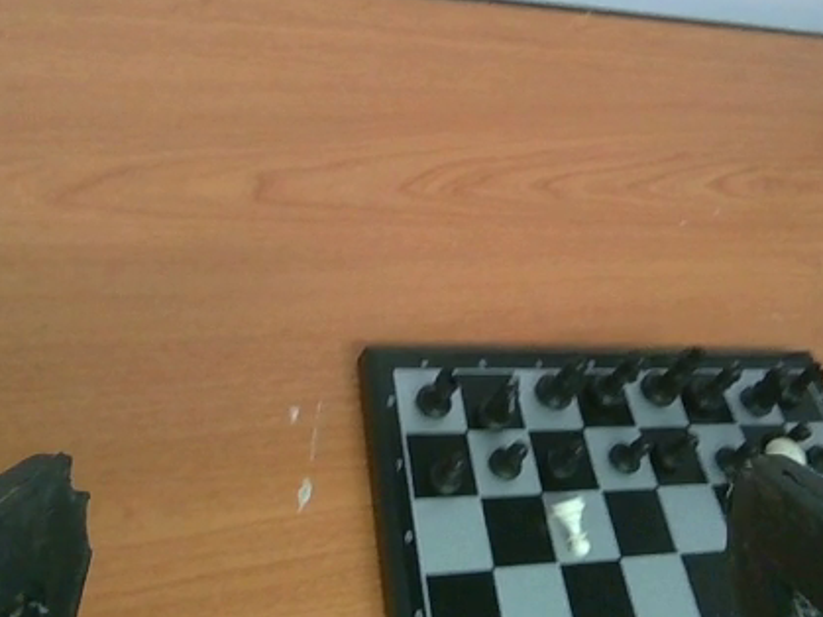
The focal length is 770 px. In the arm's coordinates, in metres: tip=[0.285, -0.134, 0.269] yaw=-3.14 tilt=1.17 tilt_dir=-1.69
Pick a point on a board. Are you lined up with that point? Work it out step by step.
Board: pixel (497, 612)
Where the gripper would land if lowered vertically: below the picture
Error right in the picture ≈ 0.106 m
Error up in the picture ≈ 0.054 m
Picture right, in the arm's axes = (cos(yaw), sin(yaw)) = (cos(-3.14), sin(-3.14)) = (-1.000, -0.002)
Picture up, in the arm's axes = (-sin(yaw), cos(yaw)) = (0.002, -1.000)
Move = error right × picture right + error up × picture up = 0.106 × (-1.000, -0.002) + 0.054 × (0.002, -1.000) = (-0.106, -0.054) m
Target = tip + move = (0.285, -0.134) + (-0.106, -0.054) = (0.179, -0.188) m
Distance to move = √((-0.106)² + (-0.054)²) = 0.119 m
Lined up (within 0.02 m)? 0.119 ≥ 0.02, so no
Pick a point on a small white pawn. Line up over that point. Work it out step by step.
Small white pawn: pixel (568, 509)
Where the gripper would land if lowered vertically: below the picture
Error right in the picture ≈ 0.141 m
Error up in the picture ≈ 0.099 m
Picture right, in the arm's axes = (cos(yaw), sin(yaw)) = (cos(-3.14), sin(-3.14)) = (-1.000, -0.002)
Picture up, in the arm's axes = (-sin(yaw), cos(yaw)) = (0.002, -1.000)
Move = error right × picture right + error up × picture up = 0.141 × (-1.000, -0.002) + 0.099 × (0.002, -1.000) = (-0.141, -0.099) m
Target = tip + move = (0.285, -0.134) + (-0.141, -0.099) = (0.144, -0.233) m
Distance to move = √((-0.141)² + (-0.099)²) = 0.172 m
Lined up already (within 0.02 m)? 0.172 ≥ 0.02, so no
